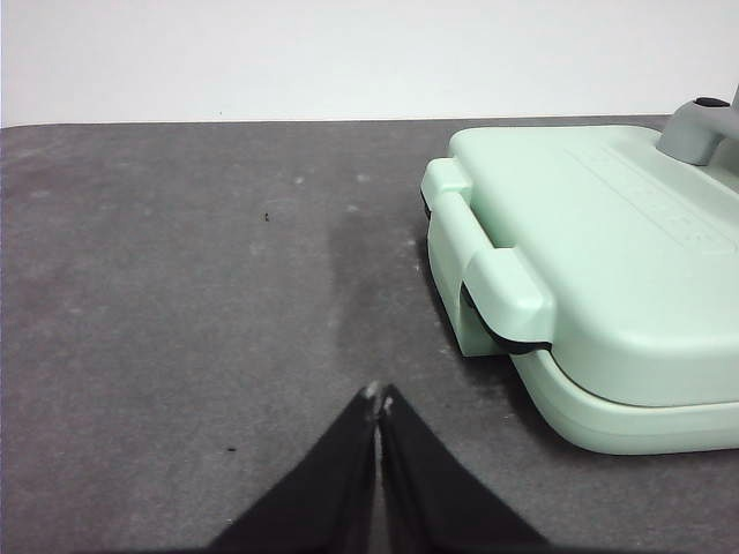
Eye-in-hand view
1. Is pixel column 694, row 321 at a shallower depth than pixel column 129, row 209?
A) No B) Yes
B
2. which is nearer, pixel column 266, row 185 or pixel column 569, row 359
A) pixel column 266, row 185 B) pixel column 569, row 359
B
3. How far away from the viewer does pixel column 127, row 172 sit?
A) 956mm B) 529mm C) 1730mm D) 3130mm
B
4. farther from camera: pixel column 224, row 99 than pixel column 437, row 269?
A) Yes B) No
A
